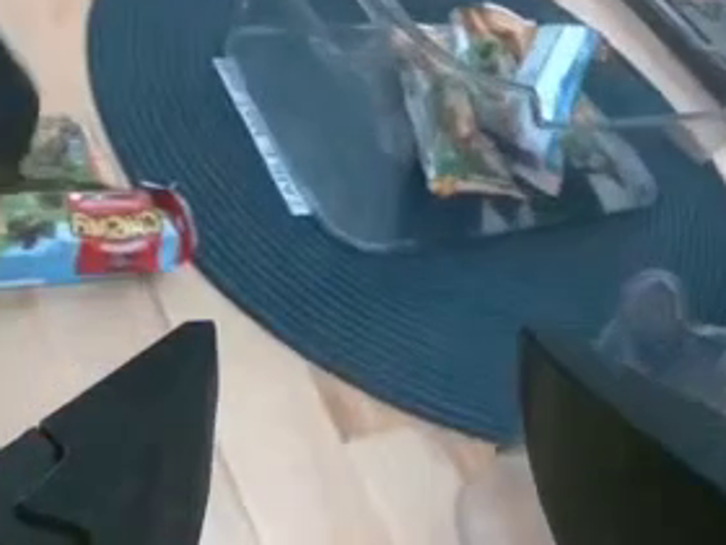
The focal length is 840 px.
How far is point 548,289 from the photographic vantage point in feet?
1.295

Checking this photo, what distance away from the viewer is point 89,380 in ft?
0.888

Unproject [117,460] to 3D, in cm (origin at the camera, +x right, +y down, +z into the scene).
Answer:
(-2.0, 1.5, 6.8)

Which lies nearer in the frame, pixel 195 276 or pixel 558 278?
pixel 195 276

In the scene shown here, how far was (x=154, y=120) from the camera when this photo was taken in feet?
1.164

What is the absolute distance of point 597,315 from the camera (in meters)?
0.399

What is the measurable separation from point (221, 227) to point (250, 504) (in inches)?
4.46

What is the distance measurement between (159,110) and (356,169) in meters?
0.093

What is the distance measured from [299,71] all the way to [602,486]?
356mm

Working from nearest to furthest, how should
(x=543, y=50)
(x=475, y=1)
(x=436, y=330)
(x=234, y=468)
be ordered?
(x=234, y=468), (x=436, y=330), (x=543, y=50), (x=475, y=1)

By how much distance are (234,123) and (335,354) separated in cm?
12.2

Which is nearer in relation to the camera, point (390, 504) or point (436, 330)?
point (390, 504)

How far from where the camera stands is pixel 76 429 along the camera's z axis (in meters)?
0.074

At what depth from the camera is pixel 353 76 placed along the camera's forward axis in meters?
0.319

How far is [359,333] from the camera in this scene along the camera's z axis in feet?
1.085

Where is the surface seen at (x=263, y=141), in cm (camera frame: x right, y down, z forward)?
(-4.5, -5.9, 37.5)

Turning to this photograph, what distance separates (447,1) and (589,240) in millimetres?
191

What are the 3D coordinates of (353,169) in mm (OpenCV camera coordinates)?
(-5, -47, 387)

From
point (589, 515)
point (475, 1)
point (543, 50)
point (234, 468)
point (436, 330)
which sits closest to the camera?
point (589, 515)

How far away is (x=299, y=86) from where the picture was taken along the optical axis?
409mm

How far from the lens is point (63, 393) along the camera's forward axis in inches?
10.40

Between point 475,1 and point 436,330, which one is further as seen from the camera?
point 475,1

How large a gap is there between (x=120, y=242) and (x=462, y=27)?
0.249 metres
